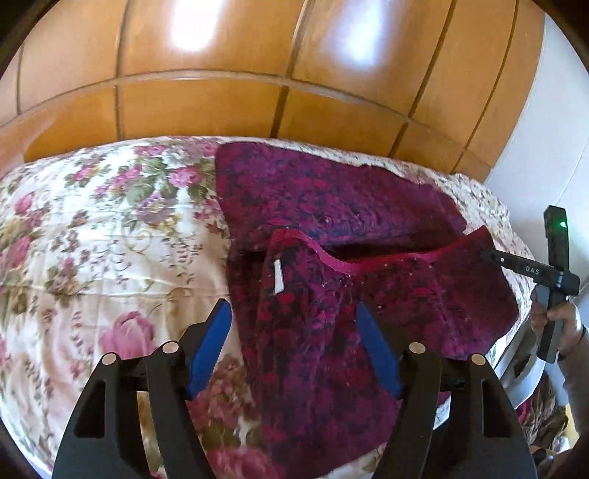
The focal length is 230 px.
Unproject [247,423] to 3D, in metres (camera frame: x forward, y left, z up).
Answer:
(0.128, 0.034, -0.131)

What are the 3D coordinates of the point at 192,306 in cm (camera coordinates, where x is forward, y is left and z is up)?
(18.6, 9.0, -5.4)

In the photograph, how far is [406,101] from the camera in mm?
510

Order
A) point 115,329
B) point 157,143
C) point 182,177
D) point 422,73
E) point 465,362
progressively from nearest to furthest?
point 465,362 < point 115,329 < point 182,177 < point 157,143 < point 422,73

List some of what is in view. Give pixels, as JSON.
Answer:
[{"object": "bed", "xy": [92, 228]}, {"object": "maroon floral garment", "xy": [331, 228]}]

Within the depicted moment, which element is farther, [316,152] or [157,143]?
[316,152]

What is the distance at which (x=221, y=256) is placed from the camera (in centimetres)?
23.2

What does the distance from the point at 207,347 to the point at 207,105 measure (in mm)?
516

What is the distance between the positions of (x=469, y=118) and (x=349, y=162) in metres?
0.662

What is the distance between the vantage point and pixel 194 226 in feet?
0.827

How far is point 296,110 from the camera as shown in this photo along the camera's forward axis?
486 mm

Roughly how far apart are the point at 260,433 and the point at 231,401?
0.111 ft

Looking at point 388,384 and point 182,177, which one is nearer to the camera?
point 388,384

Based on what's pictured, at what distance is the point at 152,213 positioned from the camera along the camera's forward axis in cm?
24.8

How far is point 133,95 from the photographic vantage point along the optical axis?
0.327m

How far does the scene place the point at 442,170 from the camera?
76.9cm

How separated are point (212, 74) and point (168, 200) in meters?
0.324

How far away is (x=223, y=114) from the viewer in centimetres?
44.6
